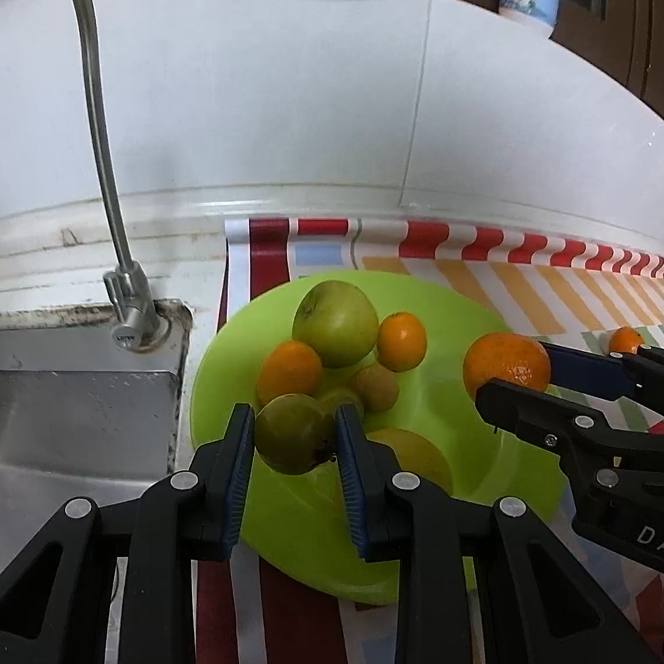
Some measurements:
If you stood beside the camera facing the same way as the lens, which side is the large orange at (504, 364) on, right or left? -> right
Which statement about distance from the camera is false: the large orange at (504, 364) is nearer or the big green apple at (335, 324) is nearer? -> the big green apple is nearer
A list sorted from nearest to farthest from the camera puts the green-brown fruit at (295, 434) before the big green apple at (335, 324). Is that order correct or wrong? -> correct
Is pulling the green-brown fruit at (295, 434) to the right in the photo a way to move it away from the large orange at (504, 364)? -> no
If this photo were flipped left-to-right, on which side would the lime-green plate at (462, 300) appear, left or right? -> left
